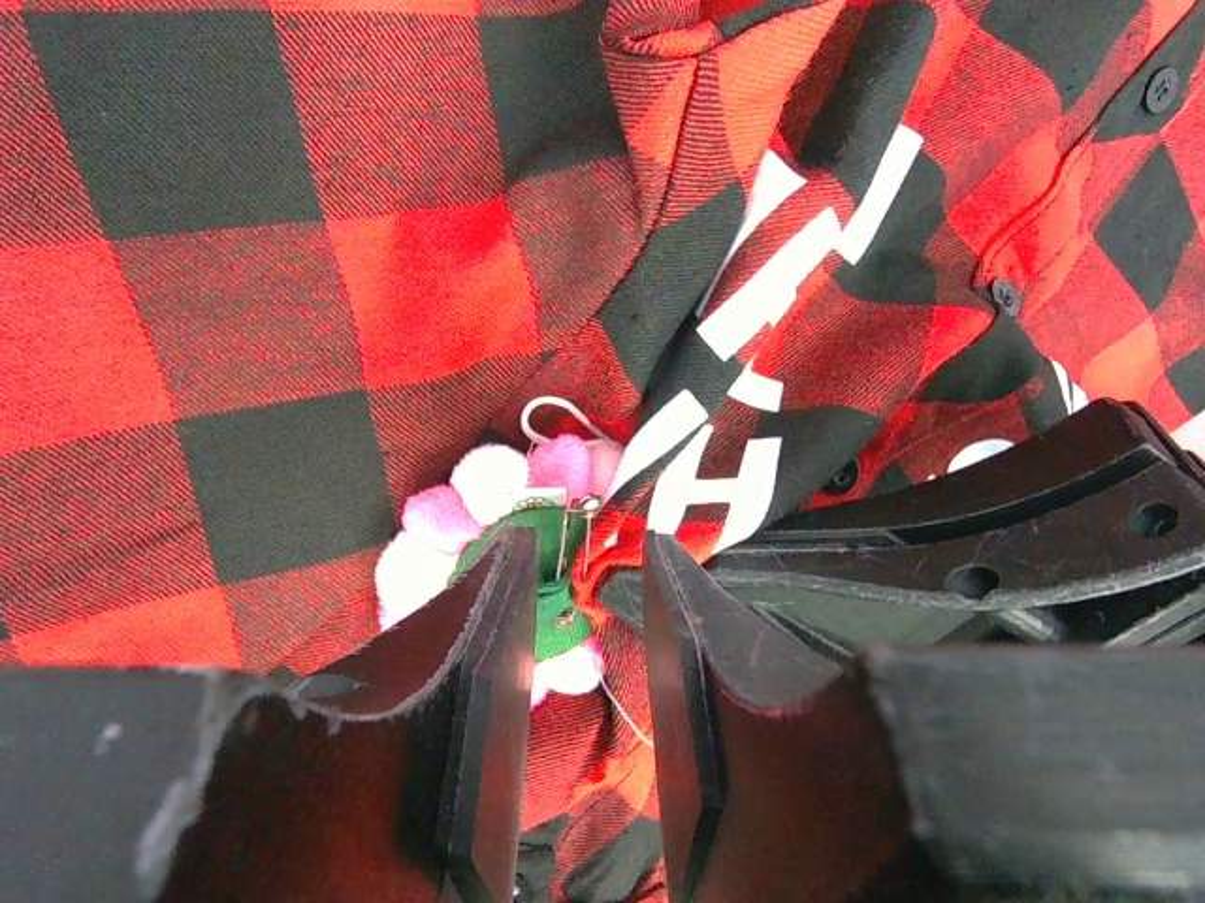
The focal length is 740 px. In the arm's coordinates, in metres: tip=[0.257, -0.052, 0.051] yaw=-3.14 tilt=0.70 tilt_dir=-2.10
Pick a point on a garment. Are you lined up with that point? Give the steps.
Garment: pixel (315, 234)
Where the gripper would land if it went straight down: (554, 513)
Error right in the picture ≈ -0.044 m
Error up in the picture ≈ 0.060 m
Picture right, in the arm's axes = (cos(yaw), sin(yaw)) = (cos(-3.14), sin(-3.14)) = (-1.000, -0.002)
Picture up, in the arm's axes = (-sin(yaw), cos(yaw)) = (0.002, -1.000)
Move = error right · picture right + error up · picture up = -0.044 · (-1.000, -0.002) + 0.060 · (0.002, -1.000) = (0.044, -0.060) m
Goal = tip + move = (0.257, -0.052) + (0.044, -0.060) = (0.301, -0.112) m
Distance to move = √(0.044² + (-0.060)²) = 0.074 m
Lined up (within 0.02 m)? 0.074 ≥ 0.02, so no
